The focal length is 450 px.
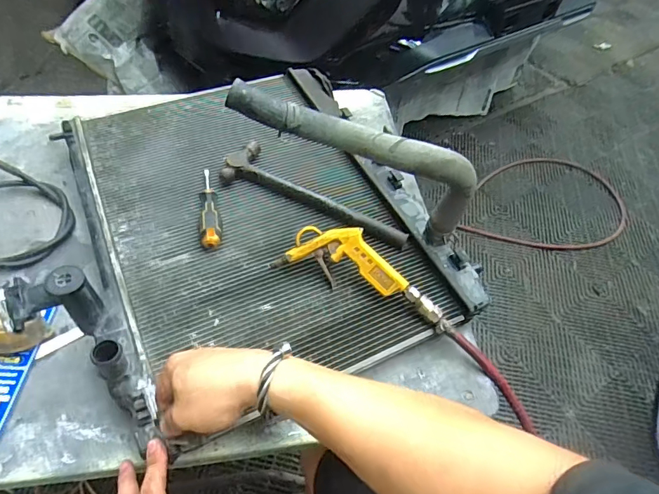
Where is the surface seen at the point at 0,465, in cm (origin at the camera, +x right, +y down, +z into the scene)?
(-34.1, 22.6, 46.9)

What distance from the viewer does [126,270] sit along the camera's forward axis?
568mm

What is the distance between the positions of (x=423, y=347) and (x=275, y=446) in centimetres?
21.5

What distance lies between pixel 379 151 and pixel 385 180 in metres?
0.15

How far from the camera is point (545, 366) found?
4.142 feet

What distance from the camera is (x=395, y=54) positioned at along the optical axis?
4.239 feet

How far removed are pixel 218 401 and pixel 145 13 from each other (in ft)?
4.34

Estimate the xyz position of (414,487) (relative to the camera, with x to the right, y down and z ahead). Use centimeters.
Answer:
(6.1, 17.4, 32.7)

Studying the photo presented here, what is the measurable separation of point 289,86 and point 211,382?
2.058 ft

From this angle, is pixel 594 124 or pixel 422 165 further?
pixel 594 124

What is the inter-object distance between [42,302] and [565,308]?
54.78 inches

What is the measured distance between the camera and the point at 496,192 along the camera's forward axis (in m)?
1.69

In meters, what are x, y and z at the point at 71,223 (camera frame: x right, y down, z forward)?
(-0.382, -0.034, 0.670)

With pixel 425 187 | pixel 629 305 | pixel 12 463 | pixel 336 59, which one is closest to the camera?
pixel 12 463

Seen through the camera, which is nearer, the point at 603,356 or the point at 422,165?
the point at 422,165

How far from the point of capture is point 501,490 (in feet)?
1.00

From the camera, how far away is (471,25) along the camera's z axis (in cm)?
131.5

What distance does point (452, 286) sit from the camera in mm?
594

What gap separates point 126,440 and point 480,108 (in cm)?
185.4

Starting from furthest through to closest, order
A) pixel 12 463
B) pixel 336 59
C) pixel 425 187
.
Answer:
pixel 336 59 > pixel 425 187 > pixel 12 463

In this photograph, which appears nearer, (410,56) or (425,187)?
(425,187)

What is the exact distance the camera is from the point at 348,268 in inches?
23.62

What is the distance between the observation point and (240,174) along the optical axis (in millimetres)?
692
